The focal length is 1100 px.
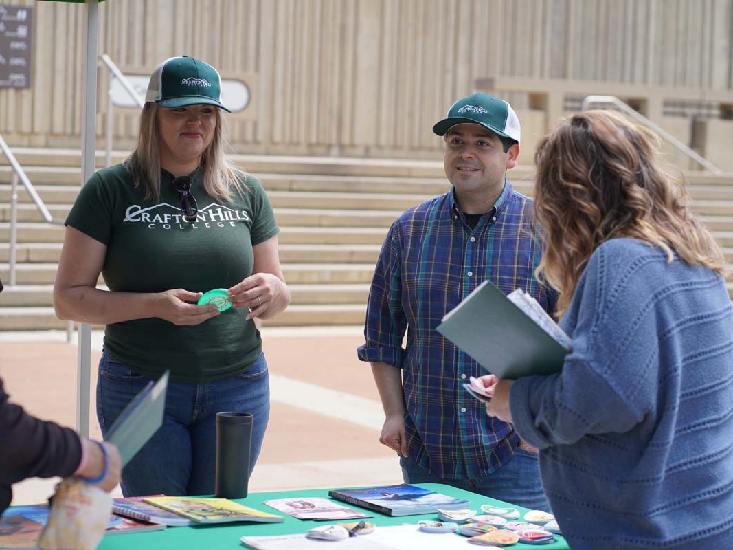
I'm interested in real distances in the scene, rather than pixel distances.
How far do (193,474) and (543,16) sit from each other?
47.9ft

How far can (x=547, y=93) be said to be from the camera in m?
14.9

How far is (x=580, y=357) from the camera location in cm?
183

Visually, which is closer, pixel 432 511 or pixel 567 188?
pixel 567 188

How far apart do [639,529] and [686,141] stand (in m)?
15.0

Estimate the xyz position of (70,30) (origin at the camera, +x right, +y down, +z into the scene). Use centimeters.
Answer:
(-370, -305, 1372)

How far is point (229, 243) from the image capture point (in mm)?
3066

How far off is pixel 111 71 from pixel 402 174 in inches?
146

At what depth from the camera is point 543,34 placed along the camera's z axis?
54.3 ft

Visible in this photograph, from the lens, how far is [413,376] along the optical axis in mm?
2993

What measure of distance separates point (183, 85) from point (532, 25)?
14129 mm

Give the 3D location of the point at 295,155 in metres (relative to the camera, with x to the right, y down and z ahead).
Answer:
(-1.00, -1.67, 15.40)

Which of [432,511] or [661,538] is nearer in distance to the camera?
[661,538]

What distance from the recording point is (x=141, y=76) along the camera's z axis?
1202 cm

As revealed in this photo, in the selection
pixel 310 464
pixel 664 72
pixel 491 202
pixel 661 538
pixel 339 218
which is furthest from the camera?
pixel 664 72

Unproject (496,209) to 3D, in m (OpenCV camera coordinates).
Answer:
(0.35, -0.18, 2.98)

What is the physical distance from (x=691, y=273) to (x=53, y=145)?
506 inches

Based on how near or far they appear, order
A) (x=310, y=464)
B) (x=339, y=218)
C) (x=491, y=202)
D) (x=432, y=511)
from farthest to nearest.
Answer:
(x=339, y=218) → (x=310, y=464) → (x=491, y=202) → (x=432, y=511)

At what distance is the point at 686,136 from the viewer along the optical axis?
16.1 meters

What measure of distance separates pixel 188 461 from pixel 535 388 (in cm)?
132

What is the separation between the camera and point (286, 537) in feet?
7.32

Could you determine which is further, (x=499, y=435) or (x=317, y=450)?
(x=317, y=450)

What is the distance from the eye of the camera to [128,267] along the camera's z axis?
2.99 meters
